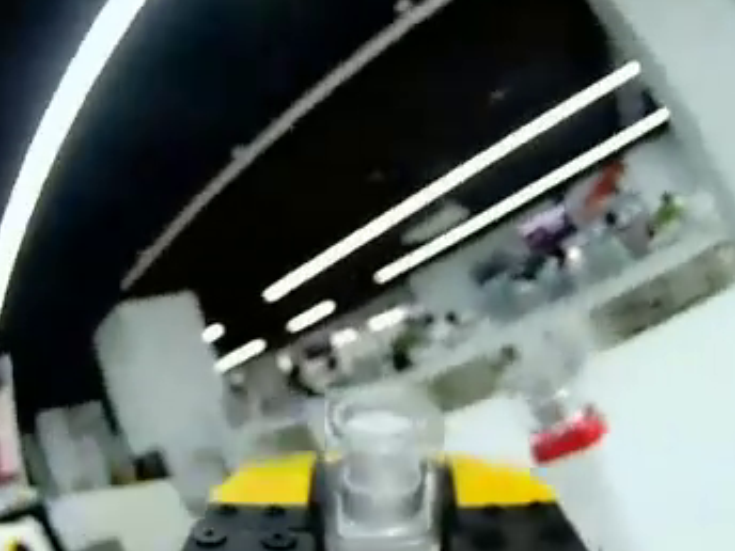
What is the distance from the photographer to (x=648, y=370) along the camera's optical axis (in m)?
0.575

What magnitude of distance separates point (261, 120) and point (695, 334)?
3.017m

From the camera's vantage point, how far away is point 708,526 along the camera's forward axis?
0.193 metres

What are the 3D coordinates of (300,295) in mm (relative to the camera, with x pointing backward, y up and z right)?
(-5507, -249, -822)

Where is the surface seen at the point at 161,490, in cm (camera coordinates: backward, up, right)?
(-181.0, -101.2, -97.6)

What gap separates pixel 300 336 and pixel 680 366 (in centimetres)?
495.3

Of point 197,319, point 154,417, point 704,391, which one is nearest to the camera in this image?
point 704,391

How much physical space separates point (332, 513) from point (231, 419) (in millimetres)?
4617

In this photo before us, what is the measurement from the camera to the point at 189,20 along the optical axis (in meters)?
2.045

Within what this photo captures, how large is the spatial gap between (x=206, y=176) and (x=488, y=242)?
10.473ft

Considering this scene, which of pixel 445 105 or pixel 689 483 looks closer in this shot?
pixel 689 483

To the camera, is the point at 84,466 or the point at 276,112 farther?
the point at 84,466

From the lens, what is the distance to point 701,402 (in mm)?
365

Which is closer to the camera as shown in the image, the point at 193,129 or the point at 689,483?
the point at 689,483

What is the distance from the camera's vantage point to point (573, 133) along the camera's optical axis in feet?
14.599

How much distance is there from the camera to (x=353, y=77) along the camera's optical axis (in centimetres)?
292.2

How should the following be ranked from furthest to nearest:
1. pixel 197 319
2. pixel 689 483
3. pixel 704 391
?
pixel 197 319
pixel 704 391
pixel 689 483

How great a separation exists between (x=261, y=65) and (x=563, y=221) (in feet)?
11.736

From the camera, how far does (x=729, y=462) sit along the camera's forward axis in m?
0.240

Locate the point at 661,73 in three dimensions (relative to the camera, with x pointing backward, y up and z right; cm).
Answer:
(-198.9, 113.8, 165.4)

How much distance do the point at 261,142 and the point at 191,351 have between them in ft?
9.052

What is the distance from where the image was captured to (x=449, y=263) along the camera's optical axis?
17.450ft

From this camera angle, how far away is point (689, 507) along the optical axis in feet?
0.744
